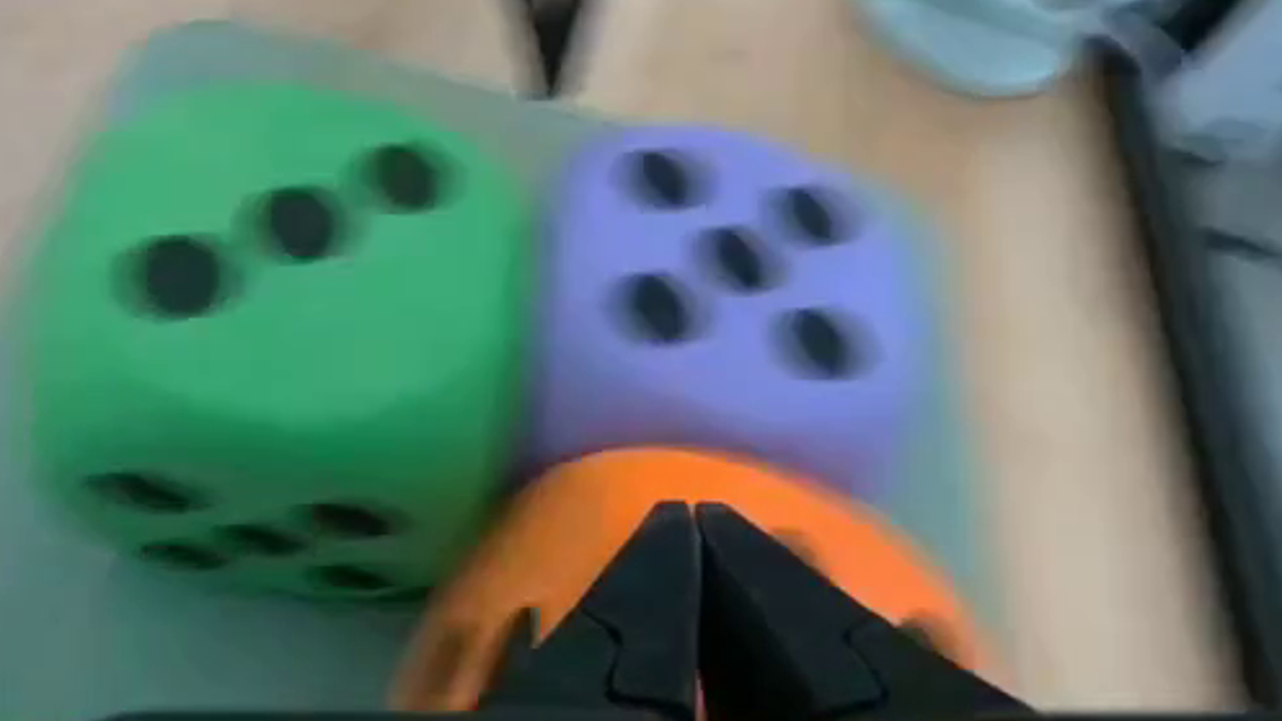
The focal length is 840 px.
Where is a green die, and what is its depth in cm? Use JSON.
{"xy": [277, 277], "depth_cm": 13.4}
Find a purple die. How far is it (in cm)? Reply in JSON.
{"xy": [732, 321], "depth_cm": 15.4}
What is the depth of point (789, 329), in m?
0.158
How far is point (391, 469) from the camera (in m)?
0.137
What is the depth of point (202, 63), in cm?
26.2
